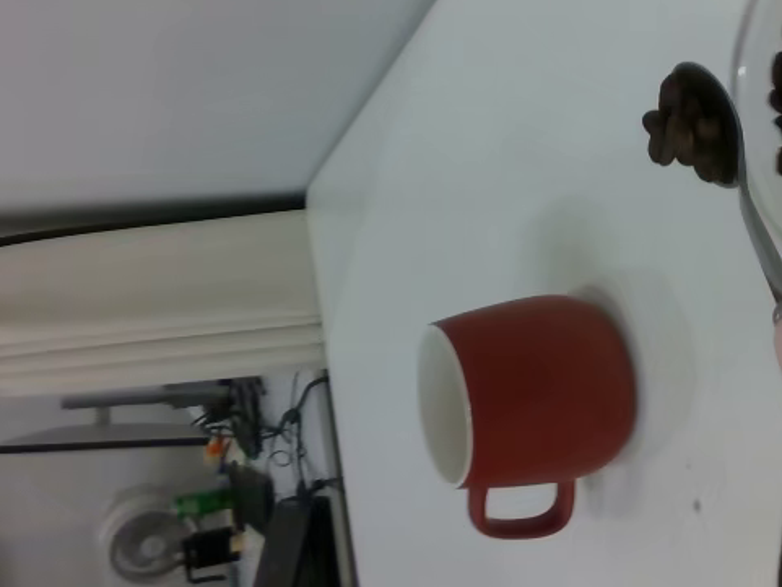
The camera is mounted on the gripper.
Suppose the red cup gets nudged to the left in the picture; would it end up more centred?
yes
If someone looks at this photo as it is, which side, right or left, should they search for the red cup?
right
